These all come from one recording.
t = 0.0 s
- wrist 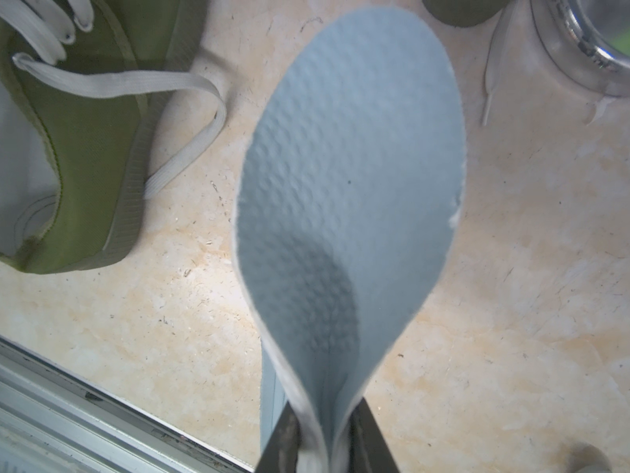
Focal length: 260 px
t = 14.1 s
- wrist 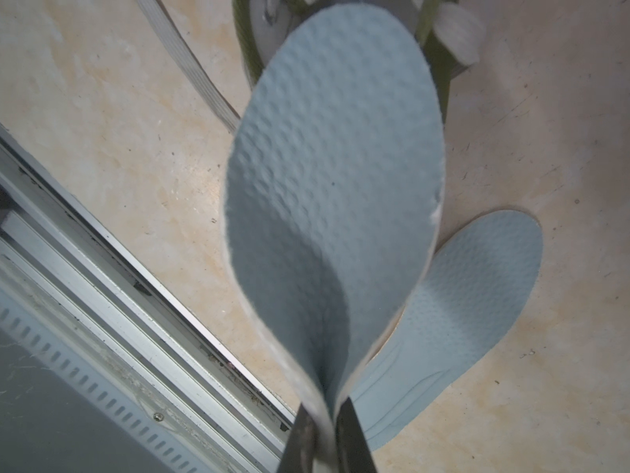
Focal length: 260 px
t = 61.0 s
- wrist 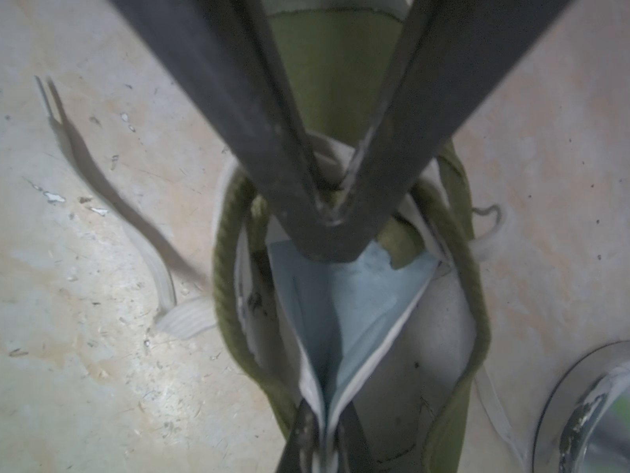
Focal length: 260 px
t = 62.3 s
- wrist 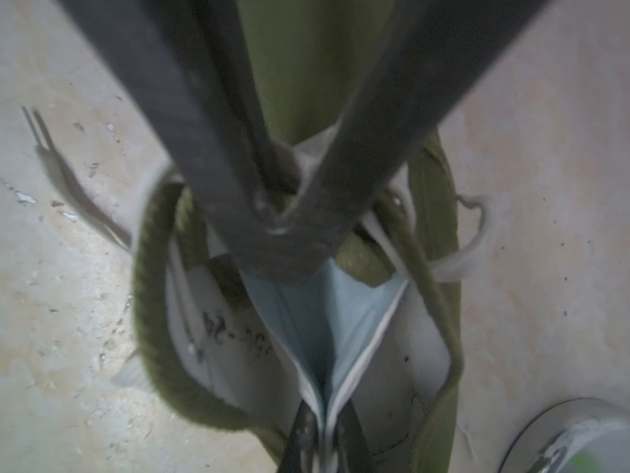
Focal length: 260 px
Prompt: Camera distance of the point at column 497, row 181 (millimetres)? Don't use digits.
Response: one hundred seventy-seven millimetres

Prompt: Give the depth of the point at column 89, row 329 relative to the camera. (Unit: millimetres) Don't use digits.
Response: one hundred forty-four millimetres

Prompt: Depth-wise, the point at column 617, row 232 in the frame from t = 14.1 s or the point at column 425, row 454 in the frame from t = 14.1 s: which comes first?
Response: the point at column 617, row 232 in the frame from t = 14.1 s

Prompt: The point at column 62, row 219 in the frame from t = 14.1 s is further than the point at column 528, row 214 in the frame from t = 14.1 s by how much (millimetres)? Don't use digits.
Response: fifty millimetres

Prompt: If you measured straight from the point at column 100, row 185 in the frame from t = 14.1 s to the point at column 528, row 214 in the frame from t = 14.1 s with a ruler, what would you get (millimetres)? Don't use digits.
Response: three hundred twenty-two millimetres

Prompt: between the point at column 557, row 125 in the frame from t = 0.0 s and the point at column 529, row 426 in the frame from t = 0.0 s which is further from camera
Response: the point at column 529, row 426 in the frame from t = 0.0 s

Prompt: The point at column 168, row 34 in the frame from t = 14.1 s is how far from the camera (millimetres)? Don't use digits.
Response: one hundred eighty-five millimetres

